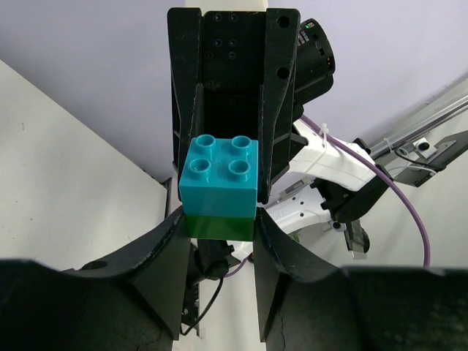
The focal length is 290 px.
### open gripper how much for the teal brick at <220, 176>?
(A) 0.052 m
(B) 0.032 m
B

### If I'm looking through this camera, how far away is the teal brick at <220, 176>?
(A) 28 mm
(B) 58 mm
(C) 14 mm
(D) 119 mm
D

